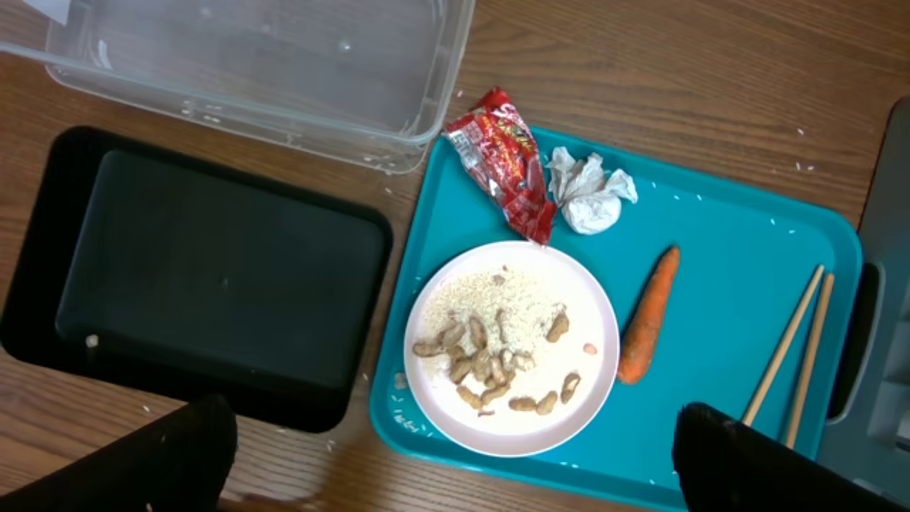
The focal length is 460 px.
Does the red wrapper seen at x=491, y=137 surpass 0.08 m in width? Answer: no
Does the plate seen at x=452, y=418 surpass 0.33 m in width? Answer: no
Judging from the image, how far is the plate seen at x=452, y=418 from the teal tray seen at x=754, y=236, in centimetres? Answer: approx 32.7 cm
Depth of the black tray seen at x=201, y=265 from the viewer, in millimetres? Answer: Roughly 394 mm.
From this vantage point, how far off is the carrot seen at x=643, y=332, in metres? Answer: 0.400 m.
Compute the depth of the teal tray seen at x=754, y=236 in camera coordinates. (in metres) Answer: 0.431 m.
